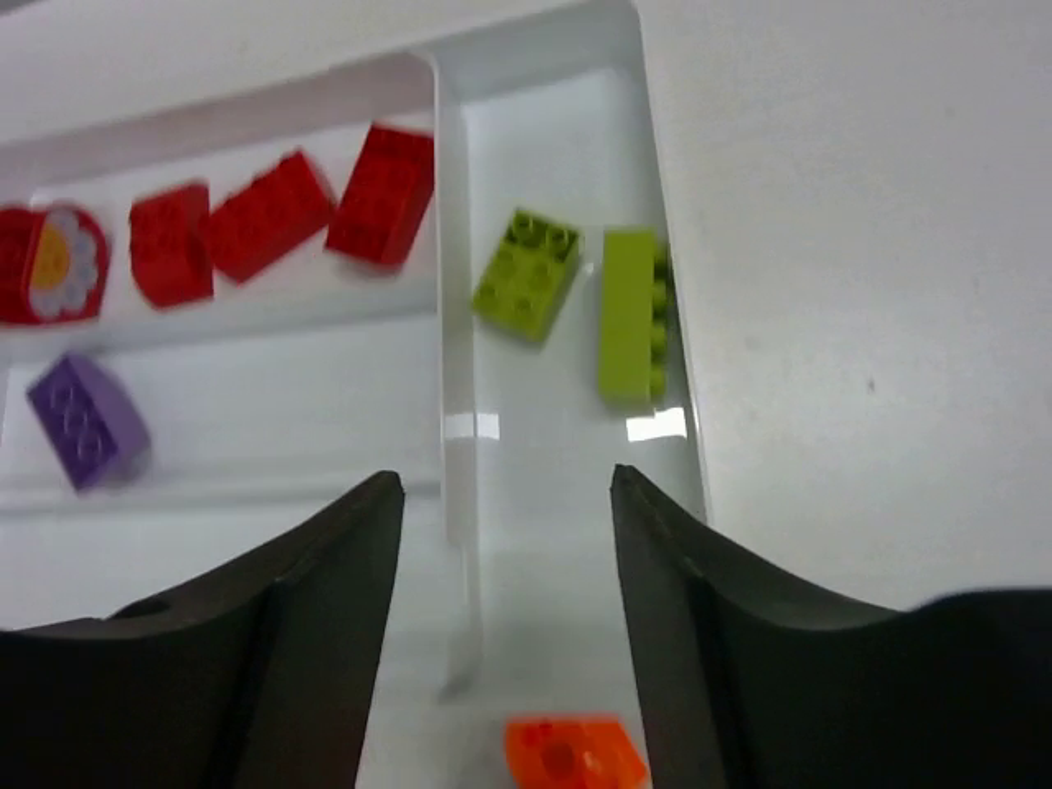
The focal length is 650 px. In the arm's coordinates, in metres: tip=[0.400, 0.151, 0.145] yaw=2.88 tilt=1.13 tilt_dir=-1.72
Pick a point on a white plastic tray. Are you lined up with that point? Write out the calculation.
White plastic tray: at (322, 373)
Where the gripper would land if lowered vertically: (587, 516)
Offset right in the picture ~ -0.118 m
Offset up in the picture ~ 0.067 m
Picture right, in the arm's axes = (cos(yaw), sin(yaw)) = (cos(2.88), sin(2.88)) = (-0.966, 0.259)
Picture up, in the arm's axes = (-sin(yaw), cos(yaw)) = (-0.259, -0.966)
Move = offset right * picture right + offset up * picture up = -0.118 * (-0.966, 0.259) + 0.067 * (-0.259, -0.966) = (0.097, -0.095) m
Goal = tip + move = (0.400, 0.151) + (0.097, -0.095) = (0.497, 0.056) m
Length of the move = sqrt(0.097**2 + (-0.095)**2) = 0.136 m
Lined up (within 0.02 m)? 0.136 >= 0.02, so no
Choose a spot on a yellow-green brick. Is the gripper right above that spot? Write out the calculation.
Yellow-green brick: at (633, 329)
Where the gripper would land if lowered vertically: (587, 516)
Offset right in the picture ~ 0.025 m
Offset up in the picture ~ 0.065 m
Picture right, in the arm's axes = (cos(yaw), sin(yaw)) = (cos(2.88), sin(2.88)) = (-0.966, 0.259)
Picture up, in the arm's axes = (-sin(yaw), cos(yaw)) = (-0.259, -0.966)
Move = offset right * picture right + offset up * picture up = 0.025 * (-0.966, 0.259) + 0.065 * (-0.259, -0.966) = (-0.041, -0.056) m
Goal = tip + move = (0.400, 0.151) + (-0.041, -0.056) = (0.359, 0.095) m
Length of the move = sqrt((-0.041)**2 + (-0.056)**2) = 0.069 m
Lined up (within 0.02 m)? 0.069 >= 0.02, so no
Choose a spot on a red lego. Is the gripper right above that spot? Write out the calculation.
Red lego: at (385, 201)
Where the gripper would land if lowered vertically: (587, 516)
Offset right in the picture ~ -0.078 m
Offset up in the picture ~ 0.134 m
Picture right, in the arm's axes = (cos(yaw), sin(yaw)) = (cos(2.88), sin(2.88)) = (-0.966, 0.259)
Picture up, in the arm's axes = (-sin(yaw), cos(yaw)) = (-0.259, -0.966)
Move = offset right * picture right + offset up * picture up = -0.078 * (-0.966, 0.259) + 0.134 * (-0.259, -0.966) = (0.041, -0.150) m
Goal = tip + move = (0.400, 0.151) + (0.041, -0.150) = (0.441, 0.001) m
Length of the move = sqrt(0.041**2 + (-0.150)**2) = 0.156 m
Lined up (within 0.02 m)? 0.156 >= 0.02, so no
